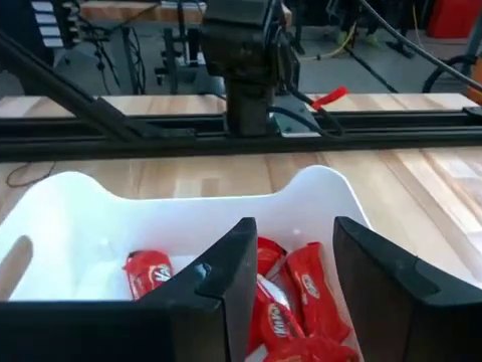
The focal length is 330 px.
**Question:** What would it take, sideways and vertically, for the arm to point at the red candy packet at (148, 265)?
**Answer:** Left 3.9 inches, down 3.2 inches.

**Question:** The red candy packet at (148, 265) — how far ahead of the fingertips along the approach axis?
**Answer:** 3.8 inches.

